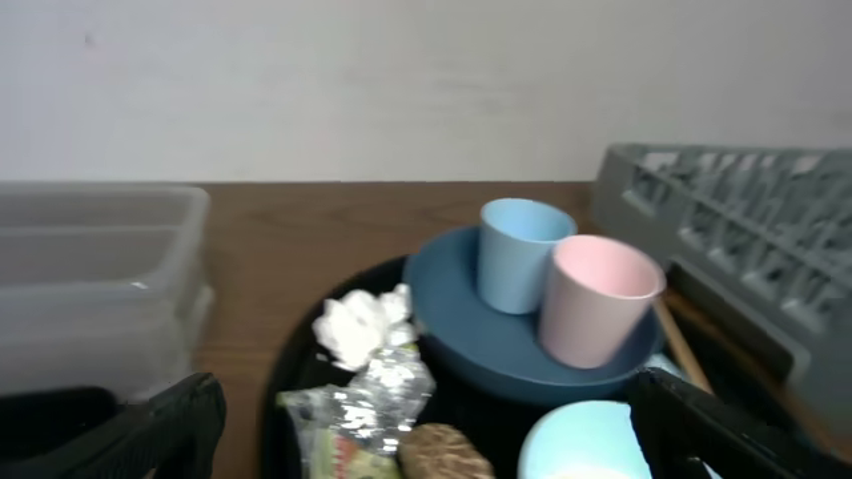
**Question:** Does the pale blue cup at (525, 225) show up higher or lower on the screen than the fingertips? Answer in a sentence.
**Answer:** The pale blue cup at (525, 225) is higher in the photo.

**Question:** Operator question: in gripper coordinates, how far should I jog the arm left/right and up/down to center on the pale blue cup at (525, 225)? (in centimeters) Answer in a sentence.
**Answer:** It's 8.5cm to the right and 8.6cm down in the gripper's frame.

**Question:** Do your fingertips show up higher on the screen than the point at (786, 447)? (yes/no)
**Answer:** Yes.

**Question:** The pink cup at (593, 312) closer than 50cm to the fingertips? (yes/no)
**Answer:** Yes

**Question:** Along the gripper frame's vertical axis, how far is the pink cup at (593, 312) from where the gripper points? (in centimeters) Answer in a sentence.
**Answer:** The gripper's vertical error to the pink cup at (593, 312), expressed in its own frame, is 9.9cm down.

